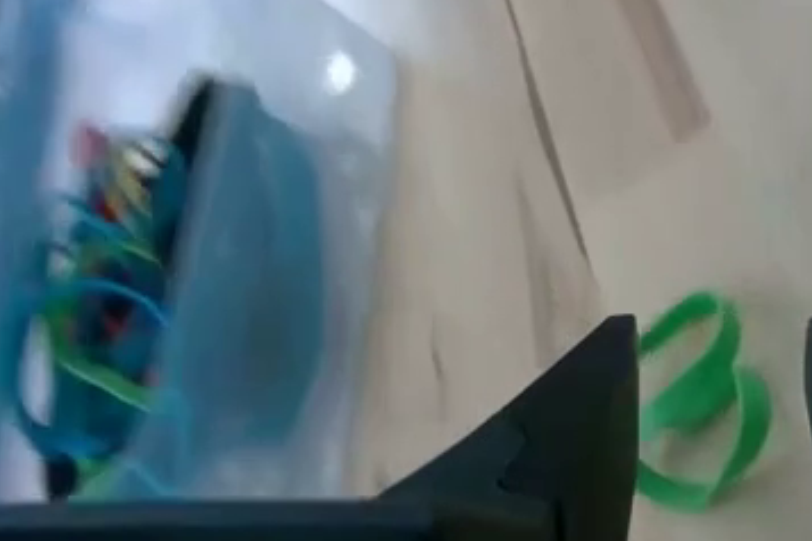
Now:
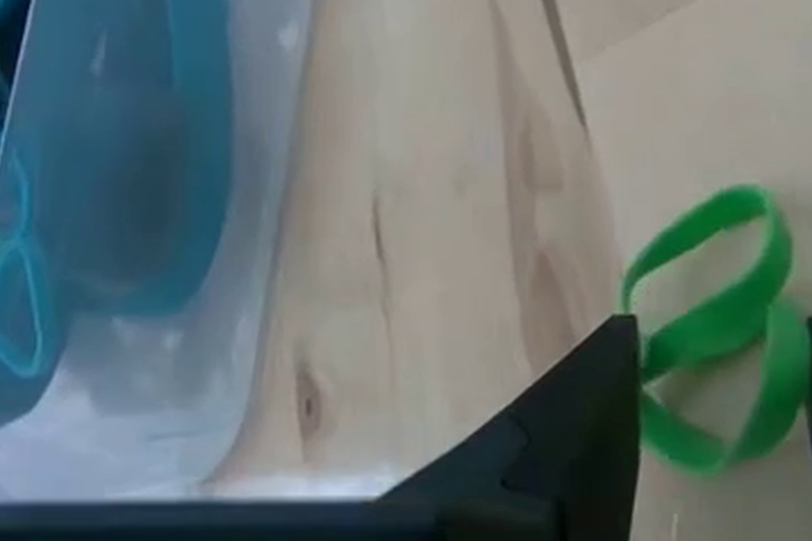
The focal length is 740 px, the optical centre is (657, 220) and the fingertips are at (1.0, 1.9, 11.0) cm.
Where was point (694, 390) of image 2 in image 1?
[681, 451]
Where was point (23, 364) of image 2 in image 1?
[166, 487]
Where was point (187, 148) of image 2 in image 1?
[291, 307]
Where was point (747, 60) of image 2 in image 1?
[698, 198]
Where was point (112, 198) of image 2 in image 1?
[238, 351]
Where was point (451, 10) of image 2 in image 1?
[486, 183]
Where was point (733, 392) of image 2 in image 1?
[712, 447]
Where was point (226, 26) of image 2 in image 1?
[317, 211]
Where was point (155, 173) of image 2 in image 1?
[268, 329]
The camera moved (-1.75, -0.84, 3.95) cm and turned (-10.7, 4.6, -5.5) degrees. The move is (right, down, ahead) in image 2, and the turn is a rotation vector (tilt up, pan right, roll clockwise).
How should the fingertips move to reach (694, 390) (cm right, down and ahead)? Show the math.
Same point in image 1: (681, 451)
Lens distortion: small
With the camera's turn undone = (681, 451) rotated by (10.7, -4.6, 5.5) degrees = (607, 305)
Parallax in x = 607 - 694 = -87 px
Pixels from centre = 607 - 657 = -50 px
Depth = (focal length * move right - pixels from centre * move ahead) / parallax = (740 * (-1.75) - (-50) * 3.95) / (-87) = (-1295 - (-197.5)) / (-87) = -1097.5 / (-87) = 12.6 cm
Right of the camera = (x - centre x) * depth / focal length = (694 - 657) * 12.6 / 740 = 0.6 cm
Down from the camera = (y - centre y) * depth / focal length = (390 - 220) * 12.6 / 740 = 2.9 cm
From the fingertips = (right, down, depth) - fingertips = (0.6, 2.9, 12.6) - (1.0, 1.9, 11.0) = (-0.4, 1.0, 1.6) cm
If I closed now, would that point be between the fingertips? maybe
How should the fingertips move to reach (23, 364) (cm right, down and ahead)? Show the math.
Same point in image 1: (166, 487)
Lens distortion: small
With the camera's turn undone = (166, 487) rotated by (10.7, -4.6, 5.5) degrees = (82, 299)
Parallax in y = 299 - 364 = -65 px
Pixels from centre = 299 - 220 = 79 px
Depth = (focal length * move down - pixels from centre * move ahead) / parallax = (740 * (-0.84) - 79 * 3.95) / (-65) = (-621.6 - 312.05) / (-65) = -933.65 / (-65) = 14.4 cm
Right of the camera ≈ -12.5 cm
Down from the camera ≈ 2.8 cm
From the fingertips = (right, down, depth) - fingertips = (-12.5, 2.8, 14.4) - (1.0, 1.9, 11.0) = (-13.5, 0.9, 3.4) cm
If I closed now, would that point be between the fingertips? no
